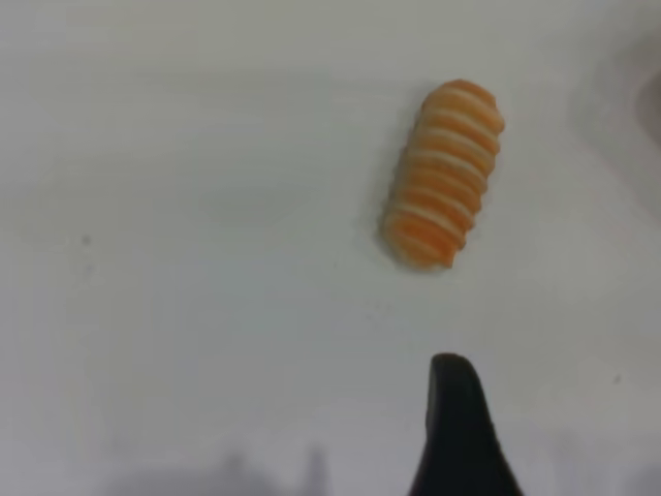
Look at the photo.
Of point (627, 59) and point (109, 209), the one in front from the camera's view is point (109, 209).
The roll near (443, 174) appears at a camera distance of 39.1 centimetres.
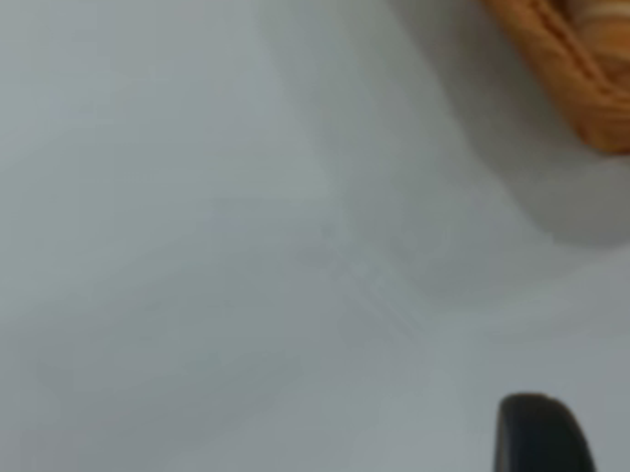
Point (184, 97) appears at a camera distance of 51.7 centimetres.
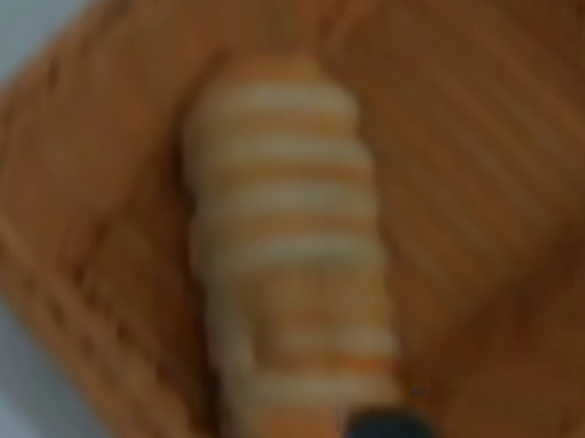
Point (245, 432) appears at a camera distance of 41.9 centimetres.
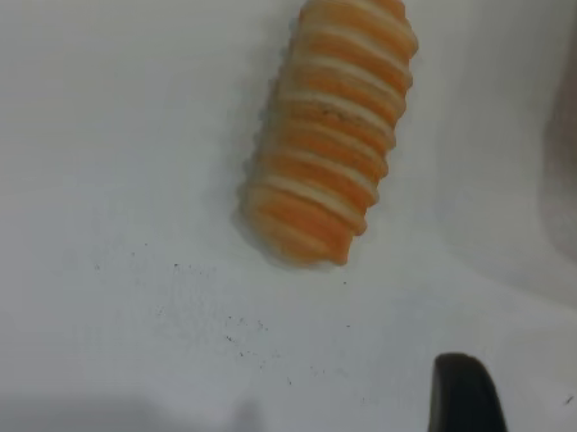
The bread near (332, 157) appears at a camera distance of 32.1 centimetres.
